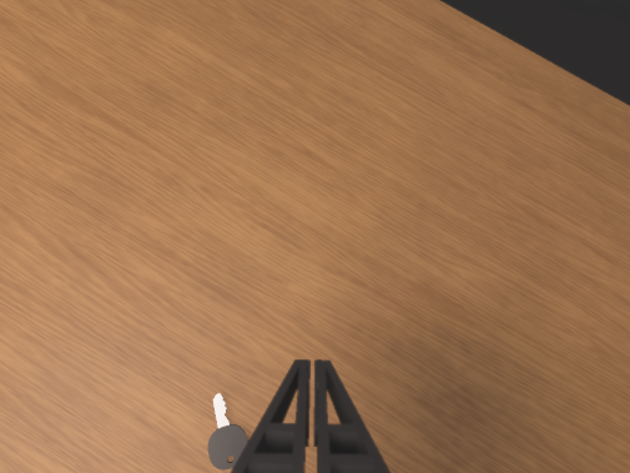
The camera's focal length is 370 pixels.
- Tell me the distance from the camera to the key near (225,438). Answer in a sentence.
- In this image, the depth of the key near (225,438) is roughly 24 centimetres.
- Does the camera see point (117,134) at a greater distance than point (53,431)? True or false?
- True
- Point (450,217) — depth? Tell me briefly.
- In camera coordinates, point (450,217) has a depth of 33 centimetres.
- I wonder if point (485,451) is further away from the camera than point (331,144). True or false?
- False
